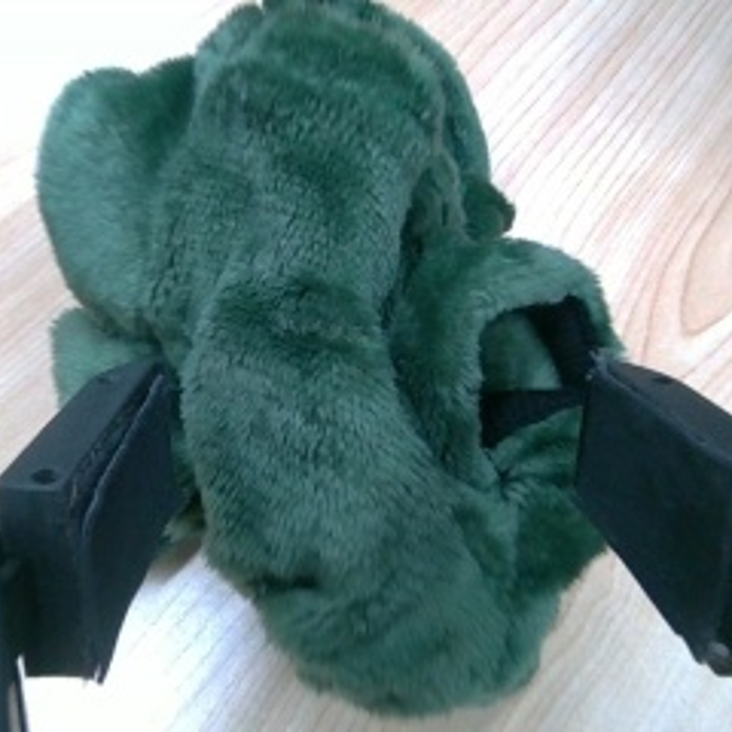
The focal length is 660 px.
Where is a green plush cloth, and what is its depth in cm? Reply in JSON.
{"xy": [333, 379], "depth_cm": 10.1}
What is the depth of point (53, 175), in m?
0.132
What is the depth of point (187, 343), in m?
0.117
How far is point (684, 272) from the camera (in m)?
0.216
